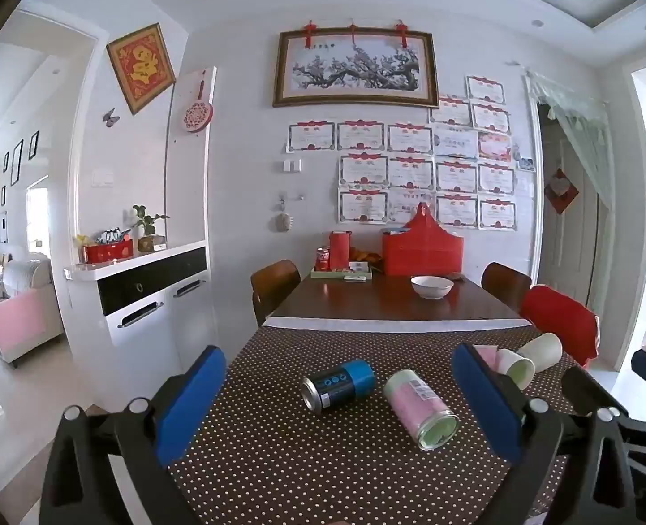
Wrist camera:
(1) What's the distance to the cream cup @ [542, 348] from the camera position, in metres?
Solution: 0.43 m
(2) What's the distance to the white cabinet @ [155, 292] from the camera position, in metres?
Solution: 1.19 m
(3) What's the distance to the dotted brown tablecloth @ [335, 470] from the camera position, in metres?
Solution: 0.29 m
(4) What's the distance to the point at [542, 200] from the camera position, in metres?
Solution: 1.35 m
(5) What's the distance to the point at [366, 212] from the camera position, in metres?
Solution: 1.54 m
(6) What's the distance to the point at [389, 136] from the camera position, in metres?
Solution: 1.44 m
(7) If you measured from the camera, how much farther would the point at [200, 102] be than the point at [327, 387], in metres?
Solution: 1.06 m
(8) From this vantage point, how far off is the point at [195, 237], in metres?
Solution: 1.68 m
